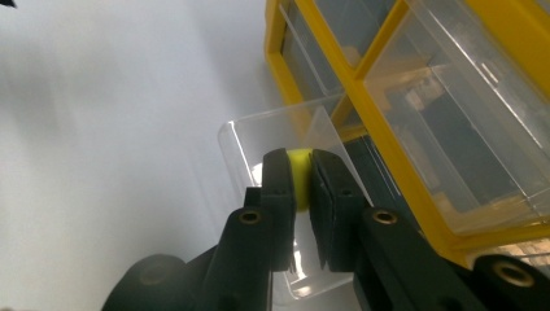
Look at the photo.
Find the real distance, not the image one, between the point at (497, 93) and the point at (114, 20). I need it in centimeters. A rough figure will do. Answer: 40
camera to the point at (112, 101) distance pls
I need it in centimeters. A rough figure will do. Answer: 30
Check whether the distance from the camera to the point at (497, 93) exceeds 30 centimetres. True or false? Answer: False
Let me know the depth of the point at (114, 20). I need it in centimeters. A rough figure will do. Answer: 35
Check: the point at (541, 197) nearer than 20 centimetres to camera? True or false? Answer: True
